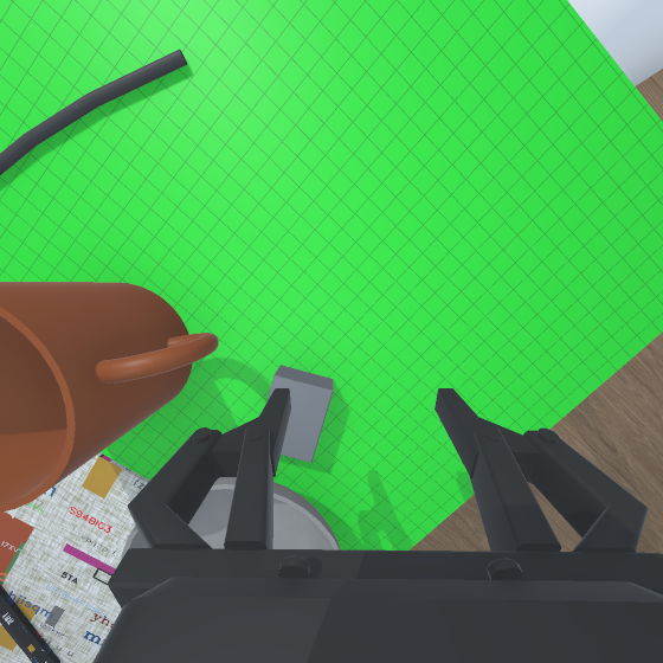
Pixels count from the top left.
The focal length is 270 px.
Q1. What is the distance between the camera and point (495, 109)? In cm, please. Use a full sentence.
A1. The distance between the lens and point (495, 109) is 15.9 cm.

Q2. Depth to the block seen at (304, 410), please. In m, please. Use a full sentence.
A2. From where the picture was taken, the block seen at (304, 410) is about 0.168 m away.

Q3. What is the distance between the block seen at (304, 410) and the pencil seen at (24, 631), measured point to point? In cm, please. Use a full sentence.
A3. The estimated distance from the pencil seen at (24, 631) to the block seen at (304, 410) is 30.2 cm.

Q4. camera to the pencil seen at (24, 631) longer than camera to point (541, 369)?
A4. Yep

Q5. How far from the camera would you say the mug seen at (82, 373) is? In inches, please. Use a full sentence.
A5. Looking through the camera, the mug seen at (82, 373) is about 4.1 in away.

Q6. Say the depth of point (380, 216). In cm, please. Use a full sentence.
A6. Point (380, 216) appears at a camera distance of 16.9 cm.

